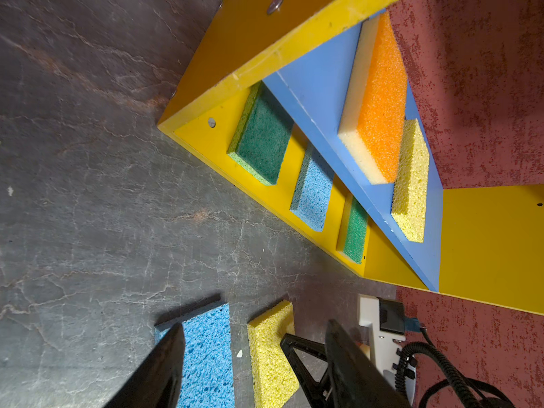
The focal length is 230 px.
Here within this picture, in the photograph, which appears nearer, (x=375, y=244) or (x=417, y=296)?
(x=375, y=244)

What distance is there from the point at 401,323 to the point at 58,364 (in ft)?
1.04

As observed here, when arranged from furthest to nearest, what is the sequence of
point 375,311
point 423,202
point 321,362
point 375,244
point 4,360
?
1. point 375,244
2. point 321,362
3. point 423,202
4. point 375,311
5. point 4,360

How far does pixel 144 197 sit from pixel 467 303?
858 mm

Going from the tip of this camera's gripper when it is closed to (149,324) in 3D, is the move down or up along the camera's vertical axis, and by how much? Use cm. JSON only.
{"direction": "down", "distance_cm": 5.4}

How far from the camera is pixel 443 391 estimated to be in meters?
0.64

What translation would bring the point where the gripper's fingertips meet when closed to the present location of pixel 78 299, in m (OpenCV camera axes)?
(-0.141, 0.018, 0.071)

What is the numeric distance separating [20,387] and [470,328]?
891 millimetres

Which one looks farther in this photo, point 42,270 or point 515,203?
point 515,203

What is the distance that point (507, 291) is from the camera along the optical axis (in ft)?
1.29

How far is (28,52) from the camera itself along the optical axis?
147 mm

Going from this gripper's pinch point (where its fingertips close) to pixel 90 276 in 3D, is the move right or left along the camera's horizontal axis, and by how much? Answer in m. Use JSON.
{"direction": "left", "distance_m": 0.136}

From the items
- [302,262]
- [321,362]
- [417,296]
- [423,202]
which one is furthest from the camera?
[417,296]

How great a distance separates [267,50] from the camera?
113 mm

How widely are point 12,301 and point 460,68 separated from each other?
633mm

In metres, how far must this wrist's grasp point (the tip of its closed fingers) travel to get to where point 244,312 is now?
0.21

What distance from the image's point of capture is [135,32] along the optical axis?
7.84 inches

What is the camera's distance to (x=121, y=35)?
19.1 centimetres

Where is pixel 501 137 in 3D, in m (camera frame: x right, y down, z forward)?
(0.486, -0.133, 0.526)

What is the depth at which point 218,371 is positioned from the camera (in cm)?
24.4

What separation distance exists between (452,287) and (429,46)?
15.39 inches

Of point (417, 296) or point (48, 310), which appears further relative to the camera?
point (417, 296)

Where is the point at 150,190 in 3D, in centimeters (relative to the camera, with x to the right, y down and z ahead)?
(-11.5, -1.1, 20.7)

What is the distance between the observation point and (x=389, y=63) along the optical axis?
0.20 m

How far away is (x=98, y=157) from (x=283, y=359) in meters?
0.32

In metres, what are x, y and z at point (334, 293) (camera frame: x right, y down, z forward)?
(0.118, 0.163, 0.457)

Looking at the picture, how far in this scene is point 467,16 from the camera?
0.35m
